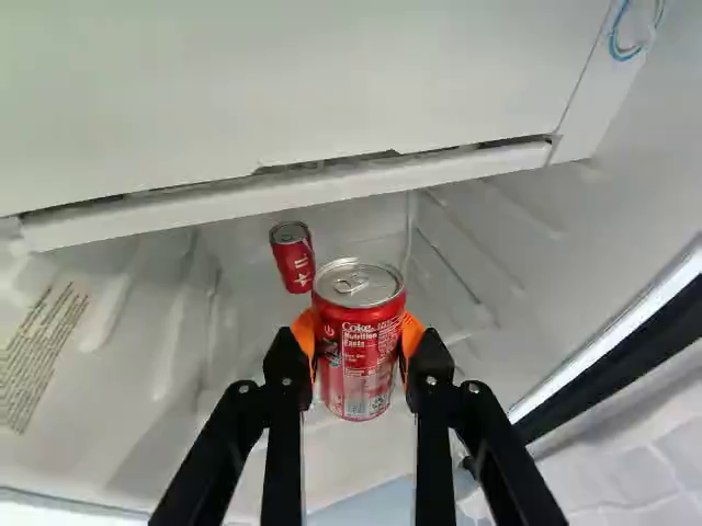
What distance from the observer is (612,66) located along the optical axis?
159 mm

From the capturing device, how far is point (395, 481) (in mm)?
565

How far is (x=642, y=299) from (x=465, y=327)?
0.650ft

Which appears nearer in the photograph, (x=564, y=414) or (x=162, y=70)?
(x=162, y=70)

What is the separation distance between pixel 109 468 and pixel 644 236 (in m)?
0.411

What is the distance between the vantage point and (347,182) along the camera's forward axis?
0.164 m

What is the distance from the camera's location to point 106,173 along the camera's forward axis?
0.115 m

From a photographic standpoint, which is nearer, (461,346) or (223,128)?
(223,128)

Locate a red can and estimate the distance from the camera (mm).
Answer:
[359,355], 151 mm

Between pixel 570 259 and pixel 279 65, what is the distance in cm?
28.4

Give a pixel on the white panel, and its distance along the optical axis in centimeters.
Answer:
(286, 92), 11.7 centimeters

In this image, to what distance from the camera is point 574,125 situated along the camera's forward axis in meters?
0.184

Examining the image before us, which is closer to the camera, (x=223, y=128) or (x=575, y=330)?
(x=223, y=128)

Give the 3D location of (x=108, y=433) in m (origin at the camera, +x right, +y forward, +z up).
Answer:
(-0.172, 0.172, -0.107)

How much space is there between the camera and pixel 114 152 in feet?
0.362

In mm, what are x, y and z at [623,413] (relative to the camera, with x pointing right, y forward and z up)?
(224, 218, -119)

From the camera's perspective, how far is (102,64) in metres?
0.090

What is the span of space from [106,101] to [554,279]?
1.162ft

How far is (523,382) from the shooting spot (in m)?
0.353
